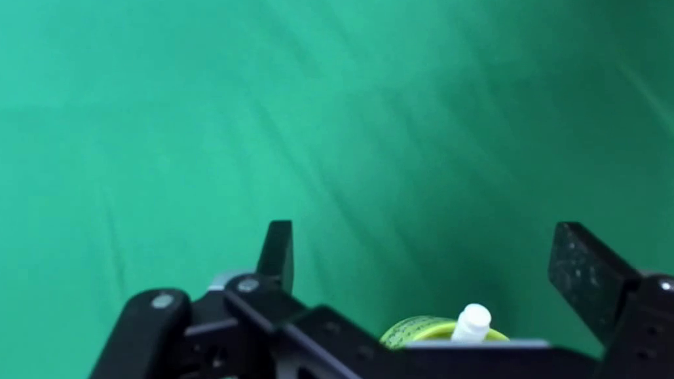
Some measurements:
Depth to the point at (285, 156), please. Answer in inches. Round it. Return JSON.
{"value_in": 14}
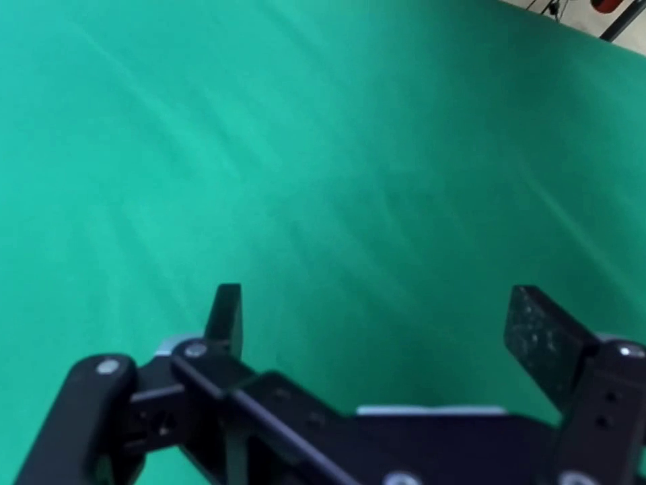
Depth to the point at (356, 161), please. Answer in inches. Round it. Return JSON.
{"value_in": 14}
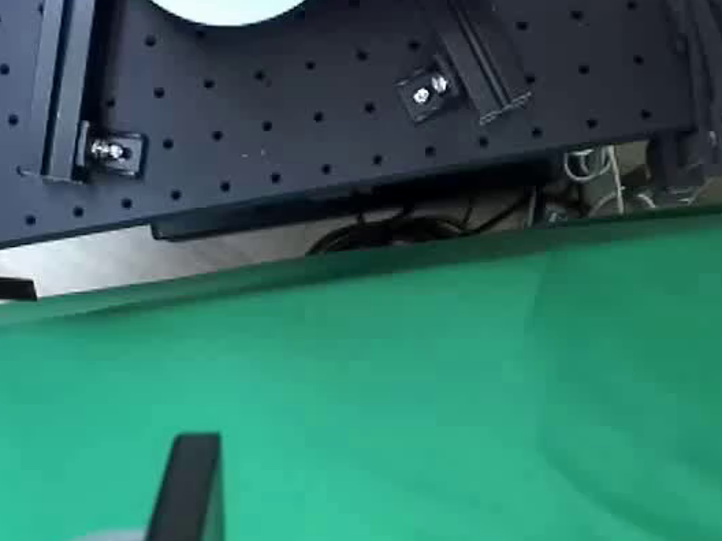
Depth to the point at (596, 327), please. Answer in inches. Round it. Return JSON.
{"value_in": 28}
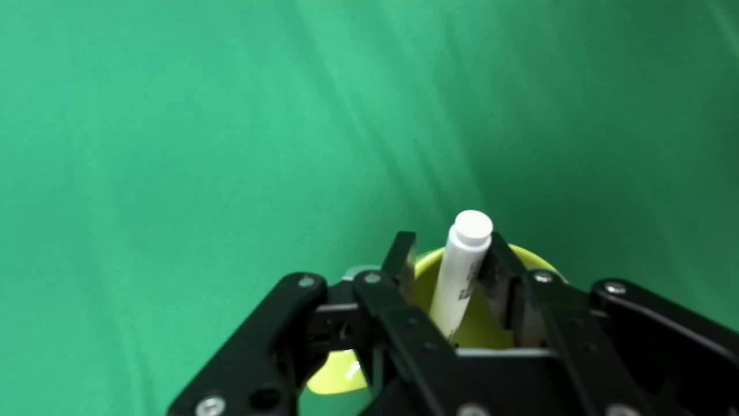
Depth to the point at (672, 180), please. Answer in inches. Round it. Return JSON.
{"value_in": 11}
